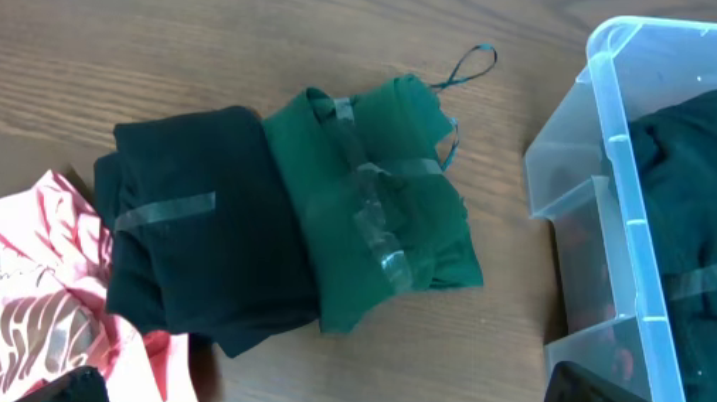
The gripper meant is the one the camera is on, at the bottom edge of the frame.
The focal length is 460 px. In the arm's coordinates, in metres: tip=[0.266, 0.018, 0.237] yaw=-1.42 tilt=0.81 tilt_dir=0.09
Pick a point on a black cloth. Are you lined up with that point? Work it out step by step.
Black cloth: at (210, 269)
Going straight down, the gripper lands at: (290, 394)
Error right in the image ≈ -0.054 m
Error up in the image ≈ 0.073 m
Image right, in the arm's axes = (cos(yaw), sin(yaw)) = (cos(-1.42), sin(-1.42)) = (0.150, -0.989)
Image up, in the arm's axes = (-sin(yaw), cos(yaw)) = (0.989, 0.150)
Move = error right * image right + error up * image up = -0.054 * (0.150, -0.989) + 0.073 * (0.989, 0.150) = (0.064, 0.064) m
New position = tip + move = (0.266, 0.018) + (0.064, 0.064) = (0.330, 0.082) m
Length of the move = sqrt(0.064^2 + 0.064^2) = 0.091 m
Lined up (within 0.02 m)? 0.091 >= 0.02, so no
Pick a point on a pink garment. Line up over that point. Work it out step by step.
Pink garment: at (16, 266)
Going straight down, the gripper lands at: (290, 394)
Error right in the image ≈ -0.180 m
Error up in the image ≈ 0.074 m
Image right, in the arm's axes = (cos(yaw), sin(yaw)) = (cos(-1.42), sin(-1.42)) = (0.150, -0.989)
Image up, in the arm's axes = (-sin(yaw), cos(yaw)) = (0.989, 0.150)
Move = error right * image right + error up * image up = -0.180 * (0.150, -0.989) + 0.074 * (0.989, 0.150) = (0.046, 0.189) m
New position = tip + move = (0.266, 0.018) + (0.046, 0.189) = (0.312, 0.207) m
Length of the move = sqrt(0.046^2 + 0.189^2) = 0.195 m
Lined up already (within 0.02 m)? 0.195 >= 0.02, so no
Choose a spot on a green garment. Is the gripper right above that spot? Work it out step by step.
Green garment: at (320, 145)
Going straight down, the gripper lands at: (290, 394)
Error right in the image ≈ 0.016 m
Error up in the image ≈ 0.173 m
Image right, in the arm's axes = (cos(yaw), sin(yaw)) = (cos(-1.42), sin(-1.42)) = (0.150, -0.989)
Image up, in the arm's axes = (-sin(yaw), cos(yaw)) = (0.989, 0.150)
Move = error right * image right + error up * image up = 0.016 * (0.150, -0.989) + 0.173 * (0.989, 0.150) = (0.173, 0.010) m
New position = tip + move = (0.266, 0.018) + (0.173, 0.010) = (0.439, 0.028) m
Length of the move = sqrt(0.173^2 + 0.010^2) = 0.173 m
Lined up (within 0.02 m)? 0.173 >= 0.02, so no
